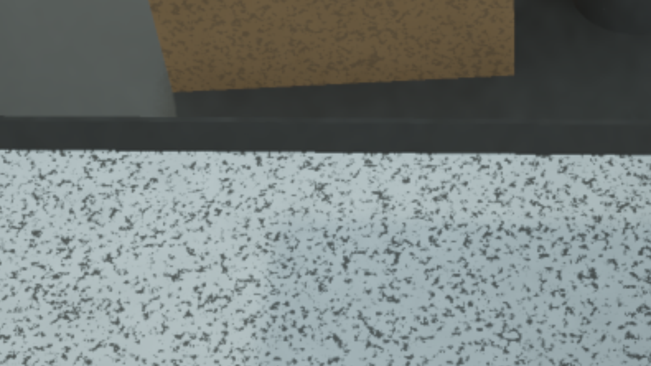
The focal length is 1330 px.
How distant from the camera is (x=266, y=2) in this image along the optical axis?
2.391ft

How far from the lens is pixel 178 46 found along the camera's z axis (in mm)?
757

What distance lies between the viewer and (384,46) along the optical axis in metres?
0.751

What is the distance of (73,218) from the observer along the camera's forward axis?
172.3 centimetres

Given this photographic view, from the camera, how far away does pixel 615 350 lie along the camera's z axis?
1508mm

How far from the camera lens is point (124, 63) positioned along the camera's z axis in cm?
80.5

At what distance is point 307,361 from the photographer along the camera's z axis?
5.066 ft
